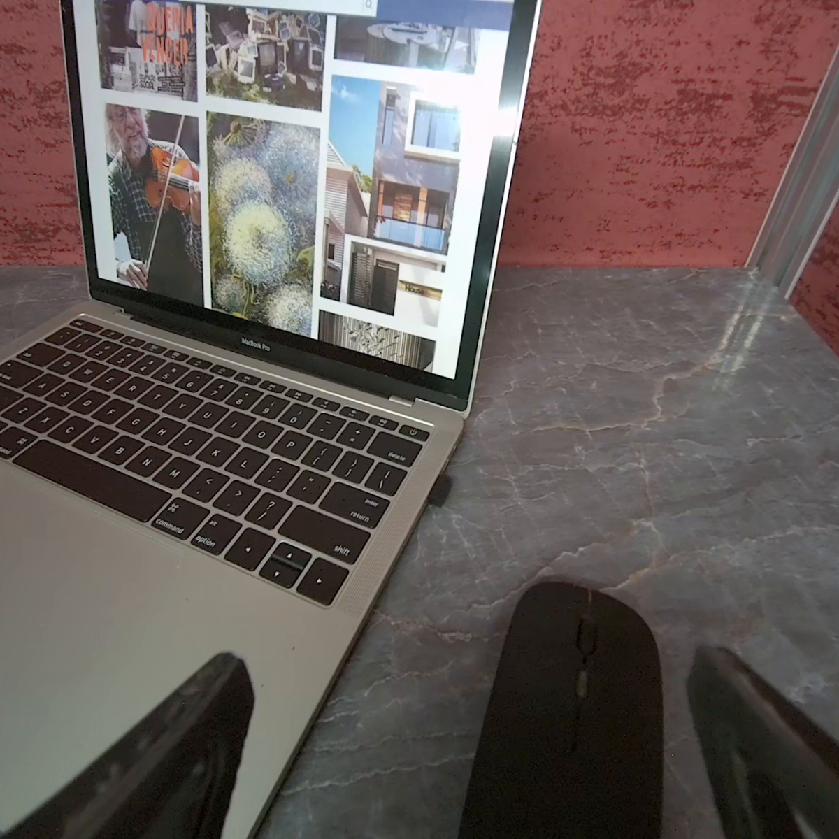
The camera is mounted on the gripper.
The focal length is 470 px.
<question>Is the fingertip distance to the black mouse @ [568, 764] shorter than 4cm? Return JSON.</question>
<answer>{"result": false}</answer>
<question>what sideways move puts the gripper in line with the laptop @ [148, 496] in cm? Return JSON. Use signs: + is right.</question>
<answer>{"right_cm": -15.7}</answer>
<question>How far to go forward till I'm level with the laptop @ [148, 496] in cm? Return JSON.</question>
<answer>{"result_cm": 12.5}</answer>
